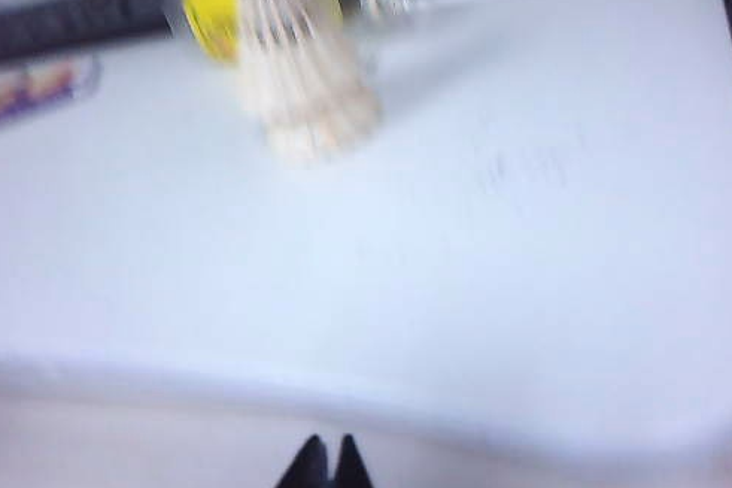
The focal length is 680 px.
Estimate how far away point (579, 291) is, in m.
0.223
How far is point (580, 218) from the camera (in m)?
0.250
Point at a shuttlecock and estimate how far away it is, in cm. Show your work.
Pixel: (303, 85)
Opposite edges: (238, 65), (322, 9)
Size in the image = sqrt((322 - 238)**2 + (65 - 9)**2) = 101 px
Physical size ~ 4.8 cm
Depth = focal length * physical size / size in the image = 680 * 4.8 / 101 = 32.3 cm
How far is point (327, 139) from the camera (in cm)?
33.3
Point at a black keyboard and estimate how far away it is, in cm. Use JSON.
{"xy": [124, 9], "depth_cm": 57.3}
